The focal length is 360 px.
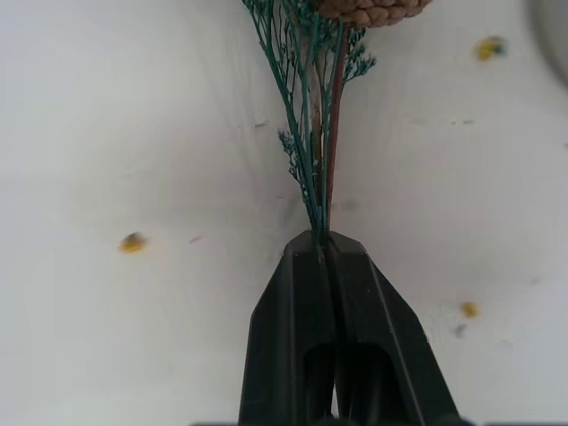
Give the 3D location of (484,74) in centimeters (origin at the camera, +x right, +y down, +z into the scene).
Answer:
(6.5, -4.5, 11.3)

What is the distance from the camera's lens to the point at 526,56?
110 mm

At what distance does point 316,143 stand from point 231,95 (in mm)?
33

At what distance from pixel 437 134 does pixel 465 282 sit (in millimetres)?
49

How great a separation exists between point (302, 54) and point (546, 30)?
0.072 m

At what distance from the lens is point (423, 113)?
0.368 feet

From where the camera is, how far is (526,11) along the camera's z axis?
106 mm

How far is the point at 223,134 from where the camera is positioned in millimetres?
113

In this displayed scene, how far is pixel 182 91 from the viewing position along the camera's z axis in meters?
0.113

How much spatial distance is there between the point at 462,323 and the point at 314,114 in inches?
3.33

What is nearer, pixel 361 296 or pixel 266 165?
pixel 361 296

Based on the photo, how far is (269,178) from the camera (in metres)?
0.113

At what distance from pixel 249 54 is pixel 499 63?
8.1cm

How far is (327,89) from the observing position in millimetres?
100

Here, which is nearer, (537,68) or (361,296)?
(361,296)

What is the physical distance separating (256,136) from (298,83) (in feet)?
0.069

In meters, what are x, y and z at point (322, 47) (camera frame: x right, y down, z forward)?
(0.011, -0.046, 0.098)

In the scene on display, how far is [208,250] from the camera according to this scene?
0.115 metres

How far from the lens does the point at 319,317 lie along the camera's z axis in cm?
6.4

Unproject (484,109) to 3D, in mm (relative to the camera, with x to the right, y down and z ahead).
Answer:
(65, -34, 114)
